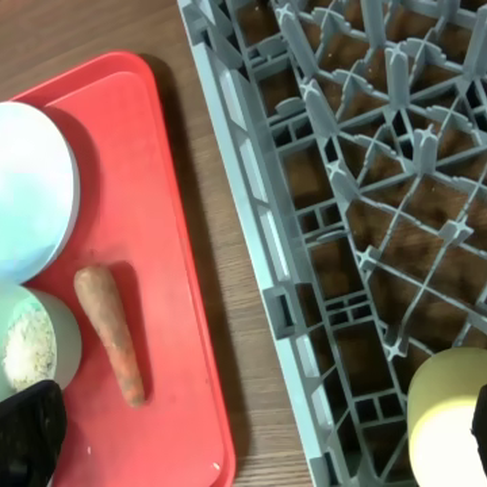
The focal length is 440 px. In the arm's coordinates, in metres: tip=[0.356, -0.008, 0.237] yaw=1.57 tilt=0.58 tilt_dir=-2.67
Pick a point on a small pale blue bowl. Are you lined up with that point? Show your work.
Small pale blue bowl: at (7, 184)
Going straight down, the gripper lands at: (362, 317)
Error right in the image ≈ -0.349 m
Error up in the image ≈ 0.121 m
Image right, in the arm's axes = (cos(yaw), sin(yaw)) = (cos(1.57), sin(1.57)) = (0.001, 1.000)
Image up, in the arm's axes = (-sin(yaw), cos(yaw)) = (-1.000, 0.001)
Move = error right * image right + error up * image up = -0.349 * (0.001, 1.000) + 0.121 * (-1.000, 0.001) = (-0.121, -0.349) m
Goal = tip + move = (0.356, -0.008) + (-0.121, -0.349) = (0.235, -0.357) m
Distance to move = sqrt((-0.121)^2 + (-0.349)^2) = 0.369 m
Lined up (within 0.02 m)? 0.369 >= 0.02, so no
